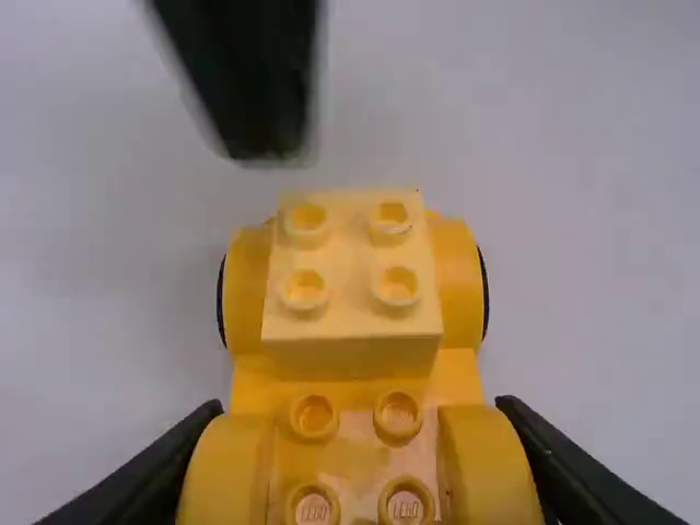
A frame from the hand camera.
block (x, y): x=350, y=252
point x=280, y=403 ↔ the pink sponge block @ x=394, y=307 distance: no pink sponge block visible
